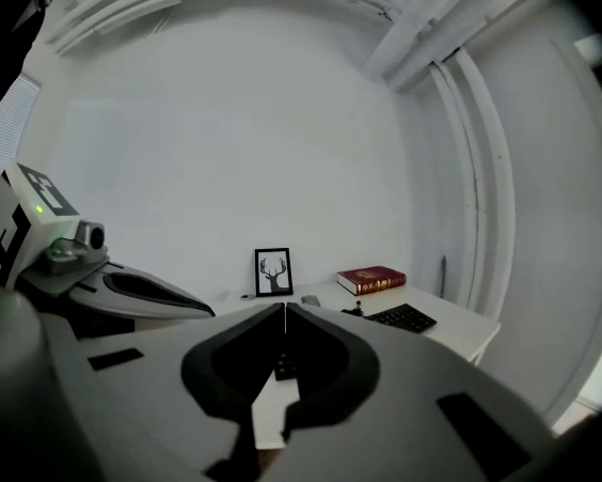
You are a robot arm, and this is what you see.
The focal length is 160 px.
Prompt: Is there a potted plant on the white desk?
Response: No, there isn't.

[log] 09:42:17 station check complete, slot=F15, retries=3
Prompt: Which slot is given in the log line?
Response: F15

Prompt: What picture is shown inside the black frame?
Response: It shows a dark deer with large antlers on a white background.

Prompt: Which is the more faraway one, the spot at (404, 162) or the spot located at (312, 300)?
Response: the spot at (404, 162)

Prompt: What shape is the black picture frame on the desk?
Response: Rectangular

